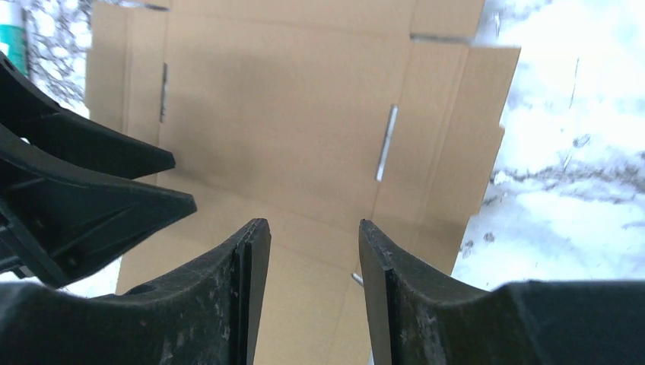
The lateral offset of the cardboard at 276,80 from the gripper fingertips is 30 millimeters to the left.
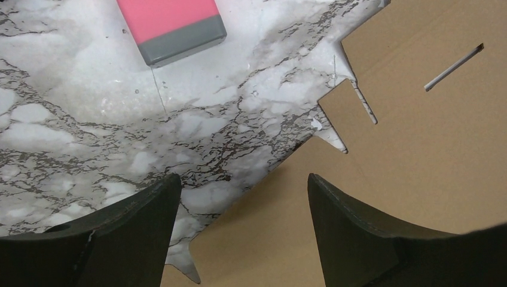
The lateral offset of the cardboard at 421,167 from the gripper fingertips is 135 millimeters to the right.
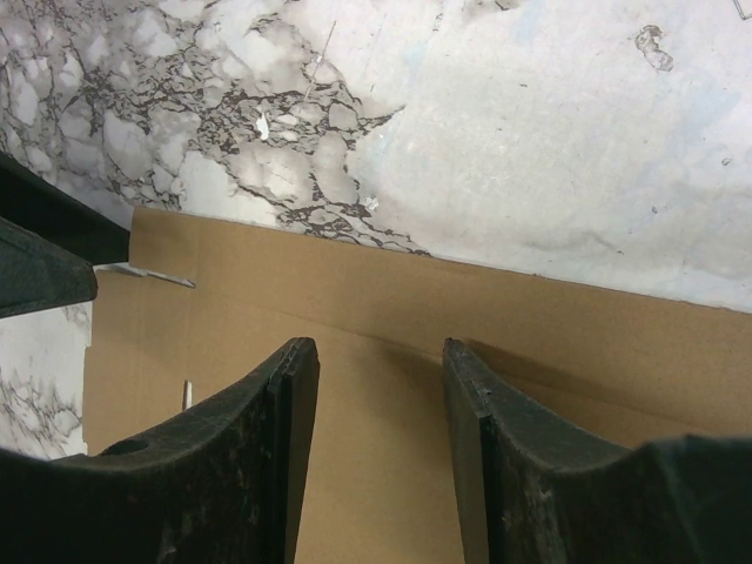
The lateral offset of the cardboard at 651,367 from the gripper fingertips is 68 millimeters to the right.
